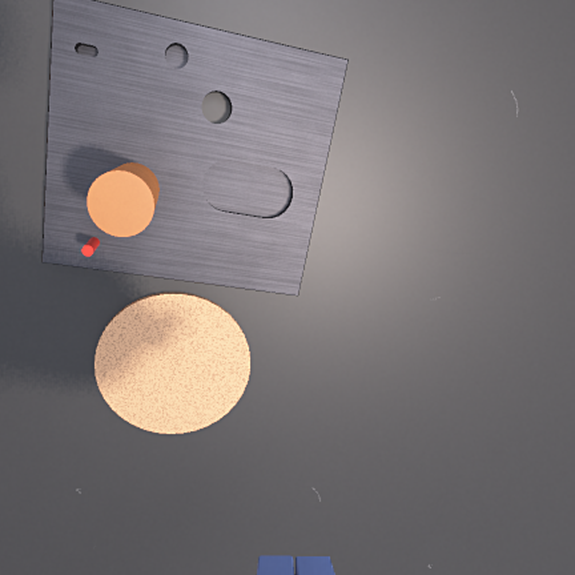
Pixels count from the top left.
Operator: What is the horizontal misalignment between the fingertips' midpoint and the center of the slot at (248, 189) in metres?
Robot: 0.093
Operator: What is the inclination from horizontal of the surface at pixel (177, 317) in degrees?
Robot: 0
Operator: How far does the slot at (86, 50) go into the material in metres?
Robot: 0.007
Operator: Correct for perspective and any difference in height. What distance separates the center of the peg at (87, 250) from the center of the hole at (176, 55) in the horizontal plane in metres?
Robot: 0.096
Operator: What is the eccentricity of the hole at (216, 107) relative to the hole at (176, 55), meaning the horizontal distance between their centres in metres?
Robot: 0.028
